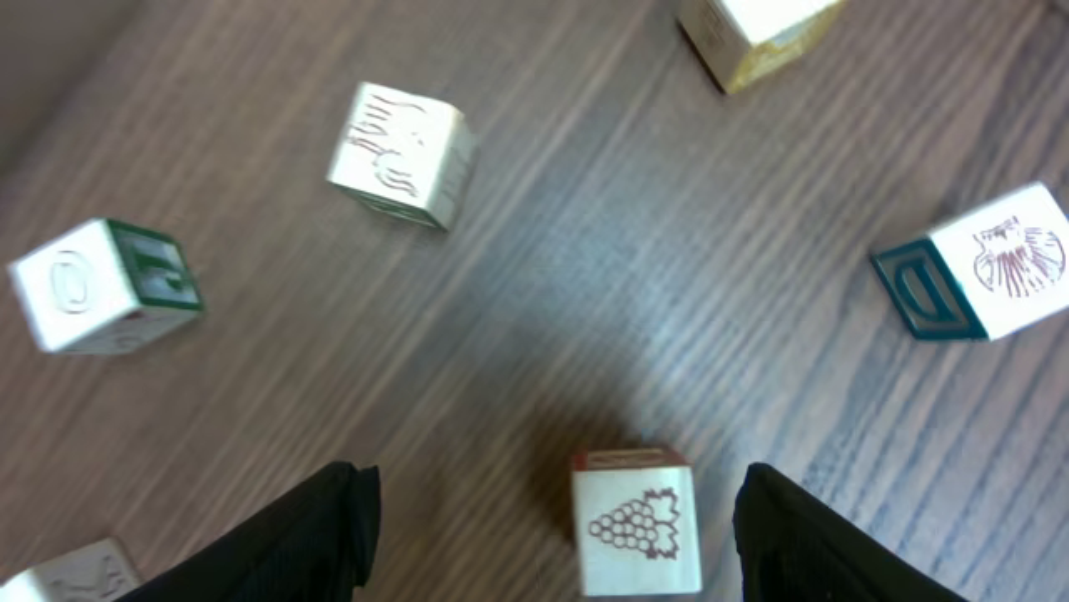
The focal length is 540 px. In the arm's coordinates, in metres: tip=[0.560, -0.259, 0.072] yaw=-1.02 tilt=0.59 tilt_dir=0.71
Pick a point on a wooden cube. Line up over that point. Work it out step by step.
Wooden cube: pixel (632, 485)
Going straight down, the gripper lands at: (557, 440)
Error right in the picture ≈ 0.021 m
Error up in the picture ≈ -0.007 m
Picture right, in the arm's axes = (cos(yaw), sin(yaw)) = (cos(-1.02), sin(-1.02)) = (0.523, -0.852)
Picture up, in the arm's axes = (-sin(yaw), cos(yaw)) = (0.852, 0.523)
Move = error right * picture right + error up * picture up = 0.021 * (0.523, -0.852) + (-0.007) * (0.852, 0.523) = (0.005, -0.022) m
Target = tip + move = (0.560, -0.259) + (0.005, -0.022) = (0.565, -0.281) m
Length of the move = sqrt(0.005^2 + (-0.022)^2) = 0.023 m
Lined up already (within 0.02 m)? 0.023 >= 0.02, so no
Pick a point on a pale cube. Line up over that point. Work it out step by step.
Pale cube: pixel (91, 574)
Going straight down, the gripper lands at: (557, 440)
Error right in the picture ≈ -0.141 m
Error up in the picture ≈ -0.042 m
Picture right, in the arm's axes = (cos(yaw), sin(yaw)) = (cos(-1.02), sin(-1.02)) = (0.523, -0.852)
Picture up, in the arm's axes = (-sin(yaw), cos(yaw)) = (0.852, 0.523)
Move = error right * picture right + error up * picture up = -0.141 * (0.523, -0.852) + (-0.042) * (0.852, 0.523) = (-0.110, 0.098) m
Target = tip + move = (0.560, -0.259) + (-0.110, 0.098) = (0.450, -0.161) m
Length of the move = sqrt((-0.110)^2 + 0.098^2) = 0.147 m
Lined up already (within 0.02 m)? 0.147 >= 0.02, so no
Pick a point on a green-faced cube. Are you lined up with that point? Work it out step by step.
Green-faced cube: pixel (106, 286)
Going straight down, the gripper lands at: (557, 440)
Error right in the picture ≈ -0.126 m
Error up in the picture ≈ 0.043 m
Picture right, in the arm's axes = (cos(yaw), sin(yaw)) = (cos(-1.02), sin(-1.02)) = (0.523, -0.852)
Picture up, in the arm's axes = (-sin(yaw), cos(yaw)) = (0.852, 0.523)
Move = error right * picture right + error up * picture up = -0.126 * (0.523, -0.852) + 0.043 * (0.852, 0.523) = (-0.029, 0.130) m
Target = tip + move = (0.560, -0.259) + (-0.029, 0.130) = (0.531, -0.129) m
Length of the move = sqrt((-0.029)^2 + 0.130^2) = 0.133 m
Lined up (within 0.02 m)? 0.133 >= 0.02, so no
